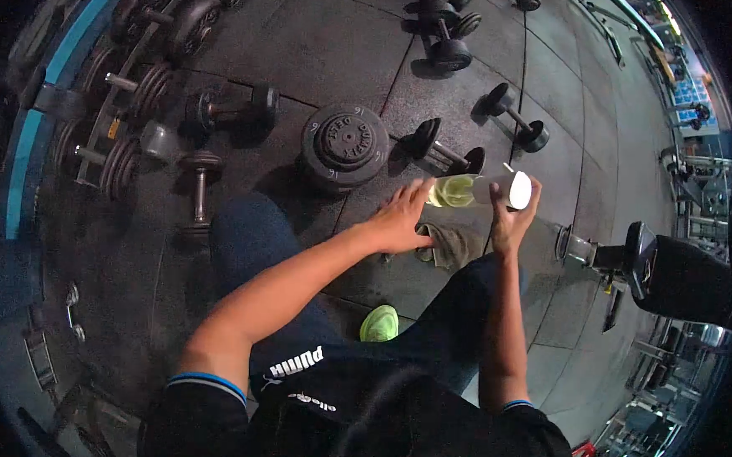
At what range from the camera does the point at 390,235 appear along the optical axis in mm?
390

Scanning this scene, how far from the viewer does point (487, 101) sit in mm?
769

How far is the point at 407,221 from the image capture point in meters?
0.412

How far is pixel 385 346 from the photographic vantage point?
1.548 feet

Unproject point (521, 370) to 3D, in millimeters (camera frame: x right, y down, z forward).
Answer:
(263, 234, 324)

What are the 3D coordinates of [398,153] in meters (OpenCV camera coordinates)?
(0.101, -0.228, 0.757)

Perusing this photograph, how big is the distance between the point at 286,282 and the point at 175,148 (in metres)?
0.576

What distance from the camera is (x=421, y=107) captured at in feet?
2.455

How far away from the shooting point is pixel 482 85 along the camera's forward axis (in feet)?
2.662

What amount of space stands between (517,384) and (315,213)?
0.615 metres

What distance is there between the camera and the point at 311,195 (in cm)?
67.0

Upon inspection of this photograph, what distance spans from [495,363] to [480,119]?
0.783m

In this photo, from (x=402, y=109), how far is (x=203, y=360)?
2.597 ft

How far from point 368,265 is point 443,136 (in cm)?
47.5

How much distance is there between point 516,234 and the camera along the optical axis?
376 millimetres

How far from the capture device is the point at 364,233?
373 mm

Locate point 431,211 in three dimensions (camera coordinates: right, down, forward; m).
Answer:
(0.225, -0.057, 0.866)
